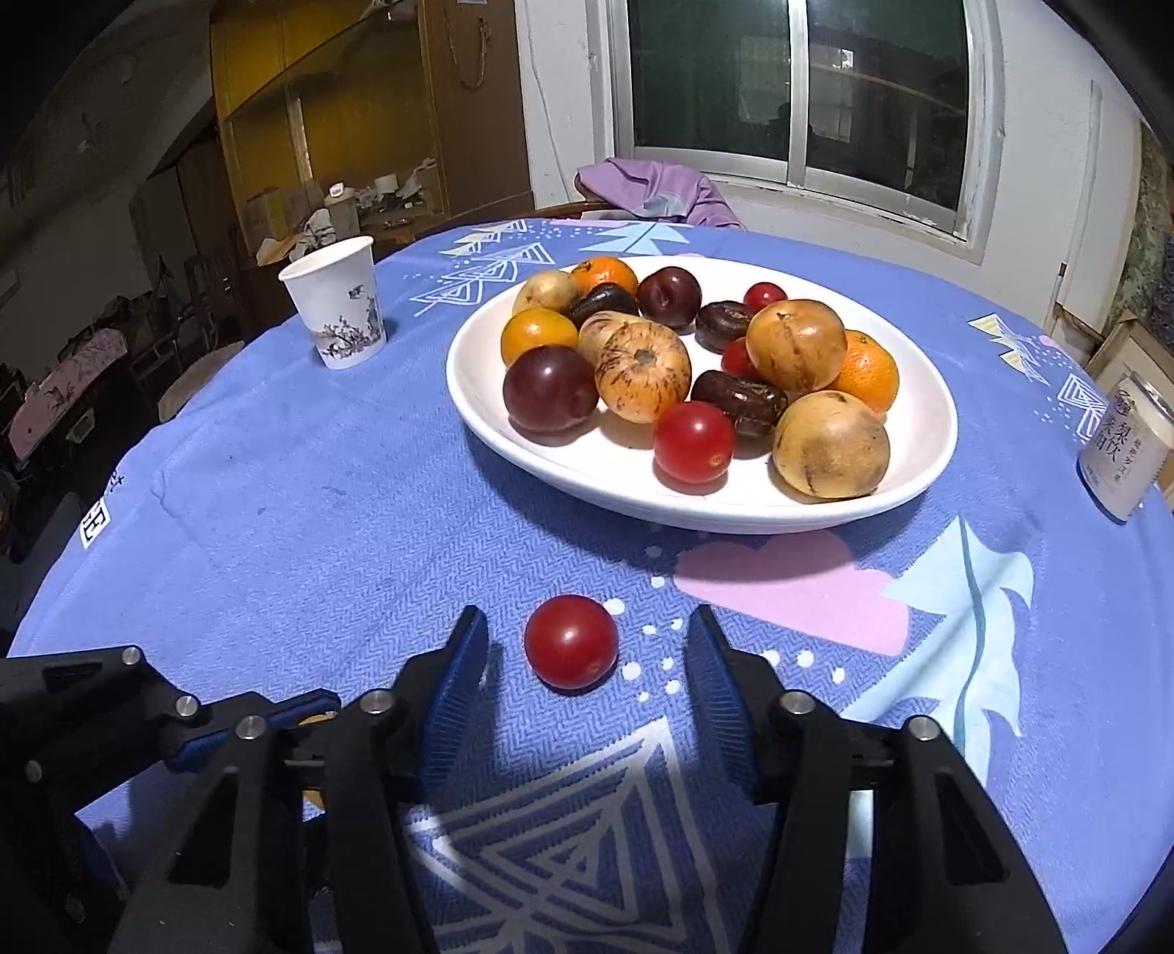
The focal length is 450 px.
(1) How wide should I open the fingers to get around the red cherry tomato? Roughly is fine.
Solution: Approx. 3cm.
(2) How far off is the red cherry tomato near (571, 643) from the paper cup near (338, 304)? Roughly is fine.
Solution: Approx. 27cm.
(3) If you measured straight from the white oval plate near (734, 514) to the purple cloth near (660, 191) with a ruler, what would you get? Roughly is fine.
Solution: Approx. 103cm.
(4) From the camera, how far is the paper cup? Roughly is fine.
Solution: Approx. 25cm.
